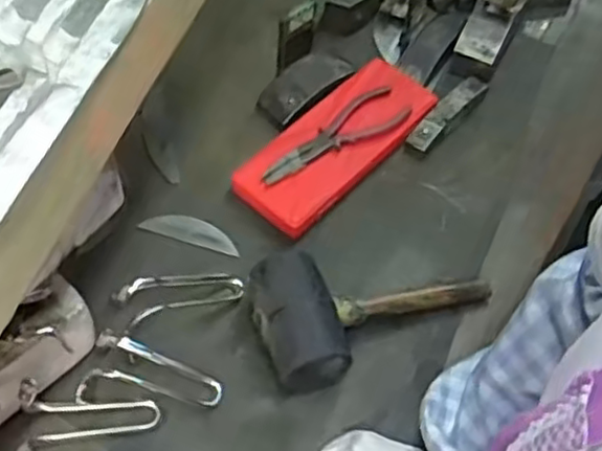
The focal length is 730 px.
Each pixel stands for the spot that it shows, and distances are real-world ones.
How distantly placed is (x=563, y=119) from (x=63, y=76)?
2.222 feet

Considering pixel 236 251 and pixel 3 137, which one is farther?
pixel 236 251

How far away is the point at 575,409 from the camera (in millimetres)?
302

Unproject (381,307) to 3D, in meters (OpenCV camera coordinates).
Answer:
(0.077, 0.078, 0.701)

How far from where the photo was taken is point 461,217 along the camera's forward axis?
81.5cm

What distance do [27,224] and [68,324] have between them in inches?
9.33

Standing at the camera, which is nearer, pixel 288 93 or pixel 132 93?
pixel 132 93

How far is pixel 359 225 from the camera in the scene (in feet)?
2.567

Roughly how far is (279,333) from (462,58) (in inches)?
18.62

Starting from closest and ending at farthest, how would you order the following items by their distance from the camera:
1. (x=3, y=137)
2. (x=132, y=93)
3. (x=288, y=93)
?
(x=3, y=137), (x=132, y=93), (x=288, y=93)

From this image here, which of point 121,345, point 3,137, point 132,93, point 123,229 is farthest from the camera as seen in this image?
point 123,229

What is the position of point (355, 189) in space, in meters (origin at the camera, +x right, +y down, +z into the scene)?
(0.060, -0.040, 0.808)

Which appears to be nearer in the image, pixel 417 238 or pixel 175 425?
pixel 175 425

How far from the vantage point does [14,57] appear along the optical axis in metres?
0.475

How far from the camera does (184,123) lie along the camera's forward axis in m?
0.888

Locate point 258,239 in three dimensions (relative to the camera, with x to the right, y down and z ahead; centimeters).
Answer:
(-4.6, 1.5, 78.1)

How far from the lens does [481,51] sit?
2.989ft

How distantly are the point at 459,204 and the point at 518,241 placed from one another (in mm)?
76

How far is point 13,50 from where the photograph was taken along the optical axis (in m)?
0.471

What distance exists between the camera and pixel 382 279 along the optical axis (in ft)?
2.508

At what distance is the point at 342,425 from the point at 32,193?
383mm

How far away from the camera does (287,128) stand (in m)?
0.838

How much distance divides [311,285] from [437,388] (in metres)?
0.142
